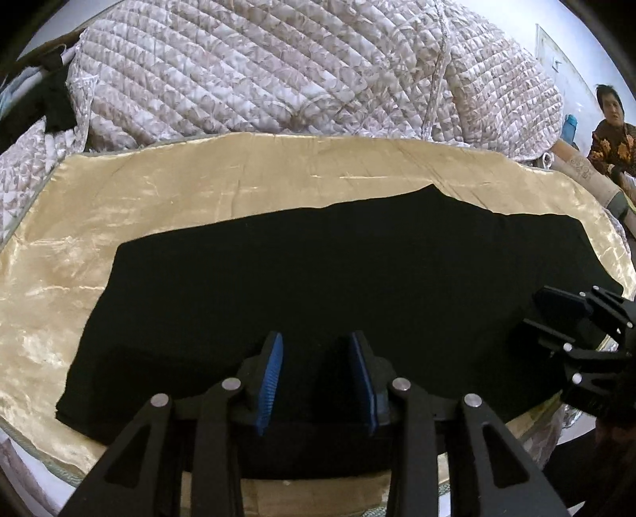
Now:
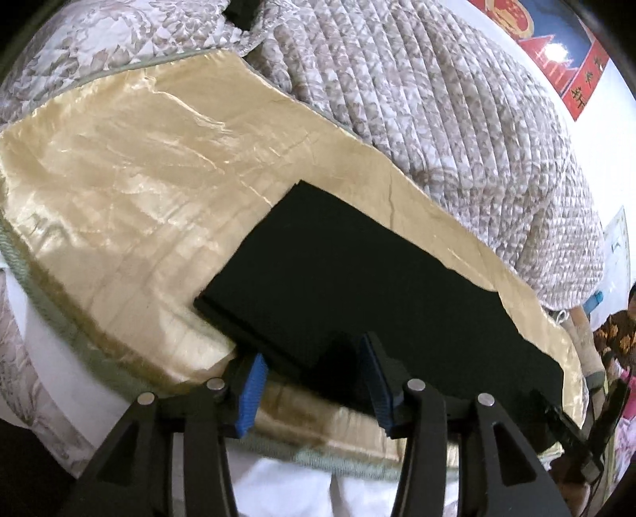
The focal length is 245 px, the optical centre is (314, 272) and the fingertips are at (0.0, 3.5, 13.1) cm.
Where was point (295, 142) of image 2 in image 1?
[135, 198]
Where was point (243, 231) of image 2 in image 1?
[78, 336]
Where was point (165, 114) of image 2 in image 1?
[35, 264]
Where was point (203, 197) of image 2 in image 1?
[53, 326]
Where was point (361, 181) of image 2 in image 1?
[202, 186]
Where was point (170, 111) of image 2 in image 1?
[37, 258]
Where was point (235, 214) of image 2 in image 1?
[72, 324]
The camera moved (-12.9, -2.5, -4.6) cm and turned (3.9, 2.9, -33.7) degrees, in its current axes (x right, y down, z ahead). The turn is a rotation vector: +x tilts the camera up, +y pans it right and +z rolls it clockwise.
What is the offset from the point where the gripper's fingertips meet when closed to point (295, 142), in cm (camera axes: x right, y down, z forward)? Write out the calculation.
Match in image 1: (135, 198)
Lens distortion: too large to triangulate
Estimated depth ≈ 27.8 cm
Right of the camera ≈ -2.4 cm
Down from the camera ≈ -16.4 cm
From the fingertips = (right, down, depth) - fingertips = (-2.4, -16.4, 27.8) - (0.0, 3.5, 13.1) = (-2.4, -19.9, 14.7) cm
Between the fingers? no
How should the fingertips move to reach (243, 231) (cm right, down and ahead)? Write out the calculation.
Match in image 1: (78, 336)
Lens distortion: too large to triangulate
Estimated depth ≈ 14.5 cm
Right of the camera ≈ -4.4 cm
Down from the camera ≈ -2.5 cm
From the fingertips = (right, down, depth) - fingertips = (-4.4, -2.5, 14.5) - (0.0, 3.5, 13.1) = (-4.4, -6.0, 1.4) cm
Between the fingers? no
